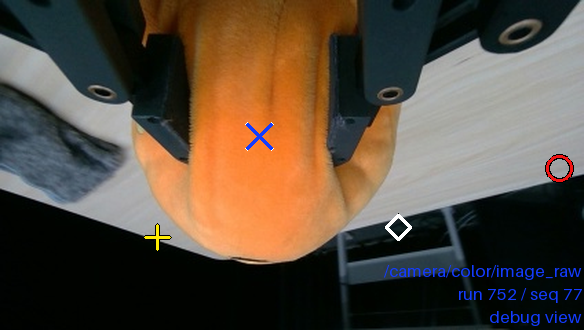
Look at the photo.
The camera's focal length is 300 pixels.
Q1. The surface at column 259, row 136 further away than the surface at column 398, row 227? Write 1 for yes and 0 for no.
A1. 0

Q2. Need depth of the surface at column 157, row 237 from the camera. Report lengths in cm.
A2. 56.8 cm

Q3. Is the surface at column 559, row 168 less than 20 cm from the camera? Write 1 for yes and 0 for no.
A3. 0

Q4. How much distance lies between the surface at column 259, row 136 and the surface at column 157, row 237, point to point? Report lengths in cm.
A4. 56.6 cm

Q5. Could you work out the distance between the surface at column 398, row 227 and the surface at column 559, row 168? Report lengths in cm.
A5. 187.8 cm

